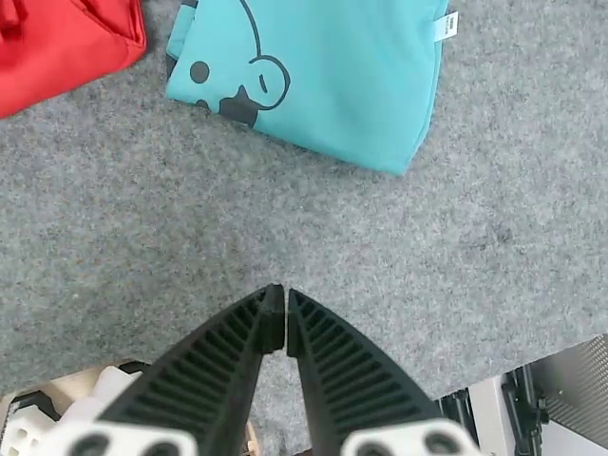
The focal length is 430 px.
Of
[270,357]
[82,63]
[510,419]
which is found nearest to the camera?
[82,63]

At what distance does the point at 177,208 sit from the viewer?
248 millimetres

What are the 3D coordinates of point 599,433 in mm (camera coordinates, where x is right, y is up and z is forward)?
(535, -375, 761)

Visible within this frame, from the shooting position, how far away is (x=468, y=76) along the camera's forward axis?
294 mm

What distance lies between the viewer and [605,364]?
0.756m

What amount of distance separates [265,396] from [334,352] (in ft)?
0.606

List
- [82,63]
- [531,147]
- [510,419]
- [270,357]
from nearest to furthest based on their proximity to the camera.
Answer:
[82,63], [270,357], [531,147], [510,419]

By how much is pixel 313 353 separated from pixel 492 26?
285 millimetres

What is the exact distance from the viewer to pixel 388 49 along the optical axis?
0.804 ft

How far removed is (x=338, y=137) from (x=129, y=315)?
156 millimetres

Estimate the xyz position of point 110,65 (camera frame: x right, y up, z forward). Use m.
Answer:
(-0.102, 0.086, 0.232)

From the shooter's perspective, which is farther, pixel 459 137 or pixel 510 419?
pixel 510 419

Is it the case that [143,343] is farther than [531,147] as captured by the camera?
No

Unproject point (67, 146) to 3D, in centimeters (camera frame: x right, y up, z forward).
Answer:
(-12.5, 4.2, 23.1)

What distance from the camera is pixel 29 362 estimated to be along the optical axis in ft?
0.759

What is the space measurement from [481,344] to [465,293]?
0.040 metres

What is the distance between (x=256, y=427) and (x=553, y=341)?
22.8 cm

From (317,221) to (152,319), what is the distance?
0.114 meters

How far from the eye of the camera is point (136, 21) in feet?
0.769

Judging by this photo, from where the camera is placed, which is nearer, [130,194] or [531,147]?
[130,194]

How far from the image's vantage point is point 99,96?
9.20 inches

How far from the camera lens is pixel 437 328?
0.298m

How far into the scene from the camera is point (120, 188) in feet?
0.785
